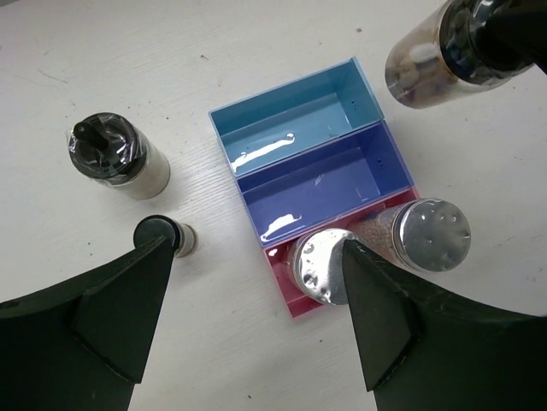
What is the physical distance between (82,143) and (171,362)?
254 millimetres

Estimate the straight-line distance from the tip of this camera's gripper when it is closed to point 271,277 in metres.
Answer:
0.26

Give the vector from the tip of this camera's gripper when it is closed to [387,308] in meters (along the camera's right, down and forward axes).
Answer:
(0.039, 0.011, -0.057)

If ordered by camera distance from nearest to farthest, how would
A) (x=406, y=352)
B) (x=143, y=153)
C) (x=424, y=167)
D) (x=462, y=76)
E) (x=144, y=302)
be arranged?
(x=406, y=352) < (x=144, y=302) < (x=462, y=76) < (x=143, y=153) < (x=424, y=167)

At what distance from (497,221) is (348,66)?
0.27m

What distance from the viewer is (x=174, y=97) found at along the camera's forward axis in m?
0.42

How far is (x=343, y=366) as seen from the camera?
0.39m

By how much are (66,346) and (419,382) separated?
79 mm

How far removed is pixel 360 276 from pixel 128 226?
0.34m

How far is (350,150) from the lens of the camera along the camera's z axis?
16.29 inches

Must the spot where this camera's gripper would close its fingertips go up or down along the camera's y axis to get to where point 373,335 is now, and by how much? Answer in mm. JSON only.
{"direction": "down", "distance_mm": 23}

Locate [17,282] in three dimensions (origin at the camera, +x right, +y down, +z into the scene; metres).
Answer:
(-0.288, 0.085, 0.383)

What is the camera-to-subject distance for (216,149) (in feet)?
1.35

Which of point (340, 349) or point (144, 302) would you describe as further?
point (340, 349)

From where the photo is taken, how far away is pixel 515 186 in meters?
0.42

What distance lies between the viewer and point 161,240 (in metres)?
0.14

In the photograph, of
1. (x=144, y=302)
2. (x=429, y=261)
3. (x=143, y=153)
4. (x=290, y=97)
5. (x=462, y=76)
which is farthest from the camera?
(x=290, y=97)

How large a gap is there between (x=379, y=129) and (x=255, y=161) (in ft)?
0.48

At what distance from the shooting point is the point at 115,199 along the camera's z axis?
0.40 meters

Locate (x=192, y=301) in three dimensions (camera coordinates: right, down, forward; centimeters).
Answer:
(-8.6, 10.8, 38.9)

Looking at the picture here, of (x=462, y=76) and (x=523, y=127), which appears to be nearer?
(x=462, y=76)

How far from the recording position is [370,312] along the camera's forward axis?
0.11 m

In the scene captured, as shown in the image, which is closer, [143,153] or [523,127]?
[143,153]

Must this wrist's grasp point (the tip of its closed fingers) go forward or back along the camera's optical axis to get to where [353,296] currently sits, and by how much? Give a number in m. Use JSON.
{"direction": "back", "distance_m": 0.020}

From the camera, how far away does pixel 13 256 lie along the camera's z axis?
386 mm

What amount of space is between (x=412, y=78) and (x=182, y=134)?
0.870 feet

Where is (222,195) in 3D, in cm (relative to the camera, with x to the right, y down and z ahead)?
(-5.4, -1.6, 40.5)
